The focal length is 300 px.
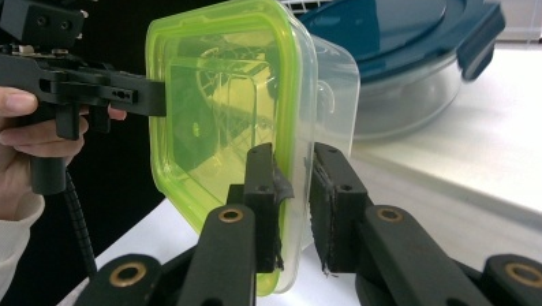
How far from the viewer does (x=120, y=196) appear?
128.0 cm

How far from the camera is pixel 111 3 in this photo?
1.011 m

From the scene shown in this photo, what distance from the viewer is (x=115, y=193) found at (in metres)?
1.257

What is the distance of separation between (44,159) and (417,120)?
0.927 ft

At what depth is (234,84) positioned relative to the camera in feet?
0.540

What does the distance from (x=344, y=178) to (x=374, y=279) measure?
1.00 inches

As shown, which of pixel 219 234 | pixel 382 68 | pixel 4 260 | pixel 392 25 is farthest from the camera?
pixel 4 260

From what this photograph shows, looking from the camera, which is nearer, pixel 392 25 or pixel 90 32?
pixel 392 25

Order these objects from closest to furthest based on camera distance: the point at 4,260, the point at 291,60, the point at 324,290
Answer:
the point at 291,60, the point at 4,260, the point at 324,290

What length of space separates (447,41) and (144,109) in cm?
18.8

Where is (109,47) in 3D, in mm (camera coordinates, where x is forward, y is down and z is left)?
(1078, -391, 595)

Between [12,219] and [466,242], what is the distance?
441mm

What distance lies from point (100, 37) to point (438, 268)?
1257 millimetres

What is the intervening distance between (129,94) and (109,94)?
0.013m

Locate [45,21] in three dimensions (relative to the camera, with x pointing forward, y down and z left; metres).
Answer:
(0.207, -0.094, 0.161)

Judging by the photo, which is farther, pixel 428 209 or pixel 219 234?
pixel 428 209

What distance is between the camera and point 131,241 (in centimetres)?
54.1

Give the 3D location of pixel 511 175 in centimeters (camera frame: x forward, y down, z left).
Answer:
(16.7, 1.3, -13.5)

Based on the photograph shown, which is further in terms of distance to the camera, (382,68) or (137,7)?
(137,7)

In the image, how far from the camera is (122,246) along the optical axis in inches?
21.22

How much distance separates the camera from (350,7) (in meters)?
0.250

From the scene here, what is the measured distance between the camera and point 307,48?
87 mm

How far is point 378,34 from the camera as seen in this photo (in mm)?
198
